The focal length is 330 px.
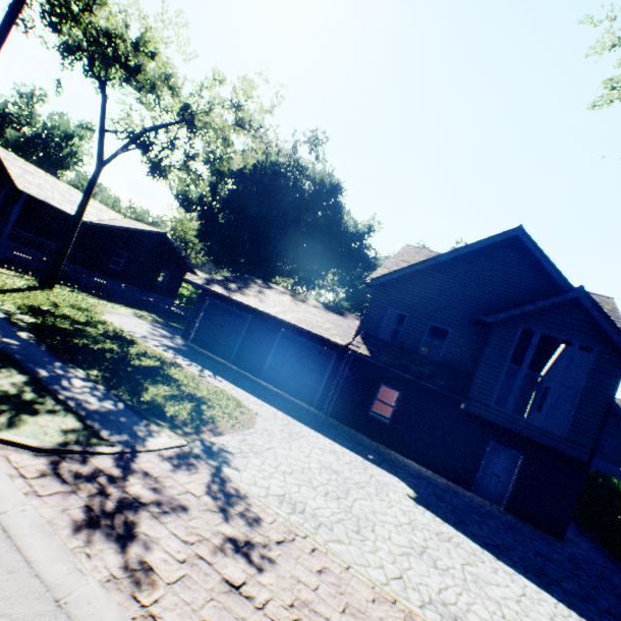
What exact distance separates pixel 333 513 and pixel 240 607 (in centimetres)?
350

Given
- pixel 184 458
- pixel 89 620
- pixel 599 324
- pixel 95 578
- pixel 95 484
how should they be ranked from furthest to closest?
pixel 599 324, pixel 184 458, pixel 95 484, pixel 95 578, pixel 89 620

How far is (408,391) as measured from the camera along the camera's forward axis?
49.0 feet

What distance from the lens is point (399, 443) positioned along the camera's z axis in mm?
14578

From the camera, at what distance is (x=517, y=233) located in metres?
14.5

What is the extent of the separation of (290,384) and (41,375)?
1132 centimetres

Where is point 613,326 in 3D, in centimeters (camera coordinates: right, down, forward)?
(1056, 55, 1155)

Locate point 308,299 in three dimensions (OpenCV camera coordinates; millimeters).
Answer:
(-126, -751, 22571)

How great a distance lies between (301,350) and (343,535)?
1130 centimetres

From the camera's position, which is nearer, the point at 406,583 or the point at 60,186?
the point at 406,583

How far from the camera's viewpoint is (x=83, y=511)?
4.06 metres

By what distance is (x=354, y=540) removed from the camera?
6.17m

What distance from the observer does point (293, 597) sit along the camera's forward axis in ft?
13.6

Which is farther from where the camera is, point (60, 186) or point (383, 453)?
point (60, 186)

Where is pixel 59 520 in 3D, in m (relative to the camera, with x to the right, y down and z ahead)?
(-2.98, 2.49, 3.79)

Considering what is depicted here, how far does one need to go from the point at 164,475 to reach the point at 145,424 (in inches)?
72.0

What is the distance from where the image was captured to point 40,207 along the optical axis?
2835 cm

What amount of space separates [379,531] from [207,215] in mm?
41169

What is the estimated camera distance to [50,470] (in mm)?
4495

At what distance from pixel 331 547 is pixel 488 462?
10626 millimetres

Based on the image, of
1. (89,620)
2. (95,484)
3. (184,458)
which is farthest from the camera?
(184,458)

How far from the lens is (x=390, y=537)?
687cm

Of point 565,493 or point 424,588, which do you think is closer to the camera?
point 424,588
